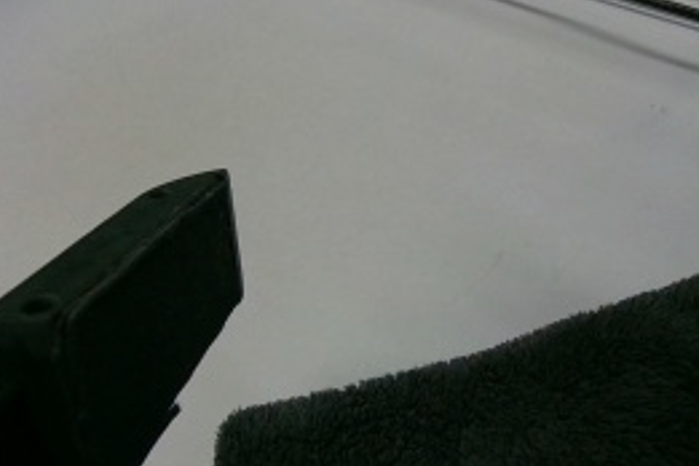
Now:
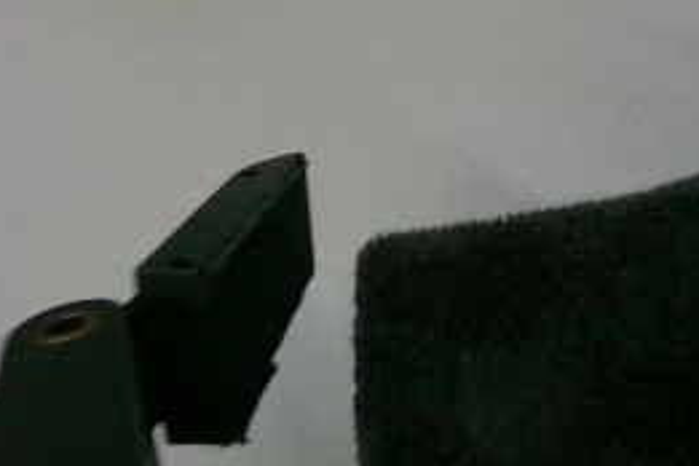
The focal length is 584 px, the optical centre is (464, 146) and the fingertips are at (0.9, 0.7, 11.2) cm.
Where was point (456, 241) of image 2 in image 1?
[305, 412]
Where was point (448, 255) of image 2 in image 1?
[296, 428]
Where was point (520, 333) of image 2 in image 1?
out of view
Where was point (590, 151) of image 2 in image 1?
[462, 304]
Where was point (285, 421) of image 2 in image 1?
out of view
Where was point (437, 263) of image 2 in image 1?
[286, 436]
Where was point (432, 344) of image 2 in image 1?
out of view
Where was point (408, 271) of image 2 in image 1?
[258, 446]
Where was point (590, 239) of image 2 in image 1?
[432, 402]
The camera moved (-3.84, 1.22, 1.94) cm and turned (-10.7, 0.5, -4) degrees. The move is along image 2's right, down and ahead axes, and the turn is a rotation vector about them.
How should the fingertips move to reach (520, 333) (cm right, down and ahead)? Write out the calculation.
Same point in image 1: out of view, so can't triangulate
Depth ≈ 12.5 cm
Right of the camera = (x - centre x) × depth / focal length = (520 - 464) × 12.5 / 584 = 1.2 cm
Down from the camera = (y - centre y) × depth / focal length = (333 - 146) × 12.5 / 584 = 4.0 cm
Offset = (right, down, depth) - fingertips = (1.2, 4.0, 12.5) - (0.9, 0.7, 11.2) = (0.3, 3.3, 1.3) cm
Between the fingers? no
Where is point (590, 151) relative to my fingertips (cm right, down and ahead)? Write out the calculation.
Same point in image 1: (462, 304)
Lens distortion: small
With the camera's turn undone = (462, 304) rotated by (10.7, -0.5, 4) degrees = (450, 191)
Disparity in x = 450 - 590 = -140 px
Pixels from centre = 450 - 464 = -14 px
Depth = (focal length × move right - pixels from centre × move ahead) / disparity = (584 × (-3.84) - (-14) × 1.94) / (-140) = (-2242.56 - (-27.16)) / (-140) = -2215.4 / (-140) = 15.8 cm
Right of the camera = (x - centre x) × depth / focal length = (590 - 464) × 15.8 / 584 = 3.4 cm
Down from the camera = (y - centre y) × depth / focal length = (151 - 146) × 15.8 / 584 = 0.1 cm
Offset = (right, down, depth) - fingertips = (3.4, 0.1, 15.8) - (0.9, 0.7, 11.2) = (2.5, -0.6, 4.6) cm
Between the fingers? no
